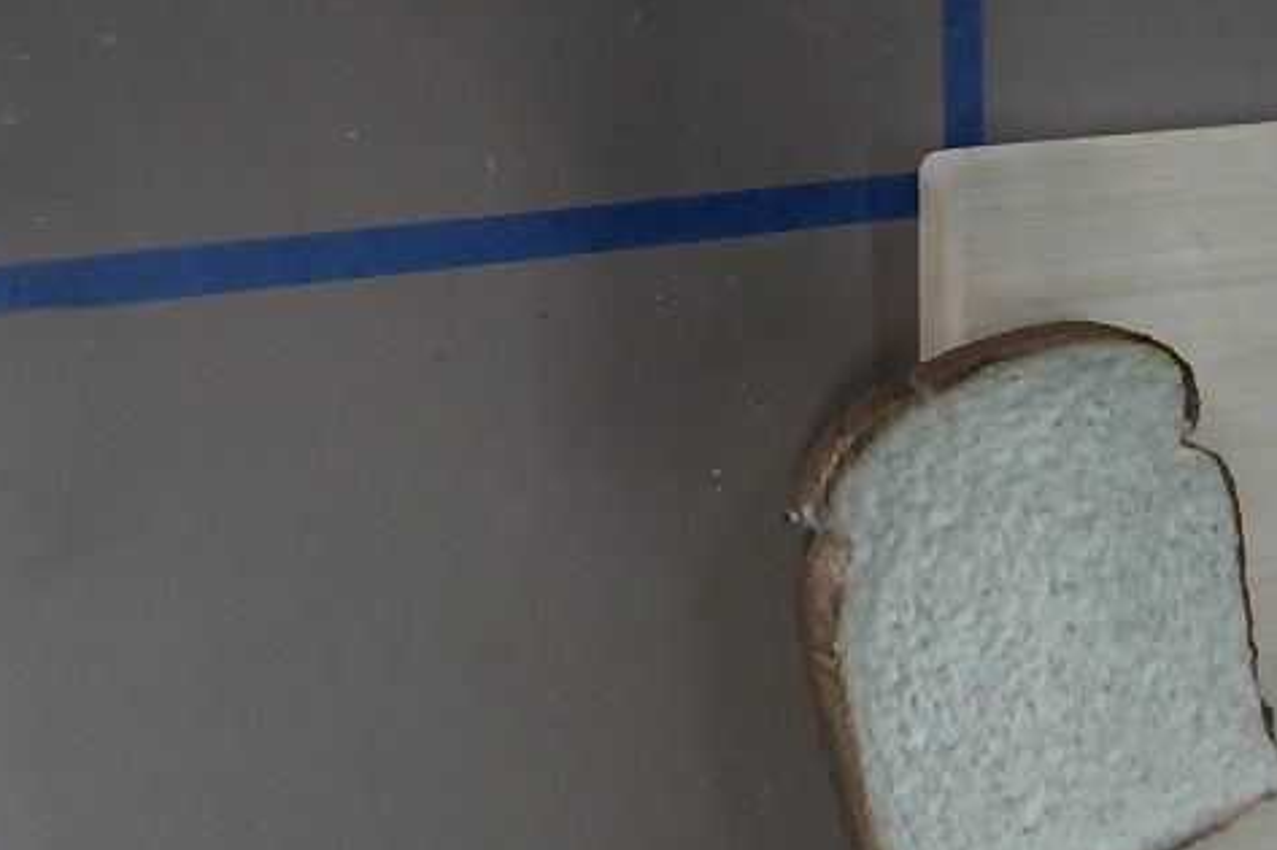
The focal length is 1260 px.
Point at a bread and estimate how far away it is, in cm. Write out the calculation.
Pixel: (1021, 600)
Endpoints: (812, 678), (1243, 576)
Size in pixels = sqrt((1243 - 812)^2 + (678 - 576)^2) = 443 px
Actual size: about 10.5 cm
Depth = focal length * actual size / size in pixels = 1260 * 10.5 / 443 = 29.9 cm
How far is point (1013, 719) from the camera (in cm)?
28.8
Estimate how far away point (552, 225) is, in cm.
26.5
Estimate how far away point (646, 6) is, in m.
0.260
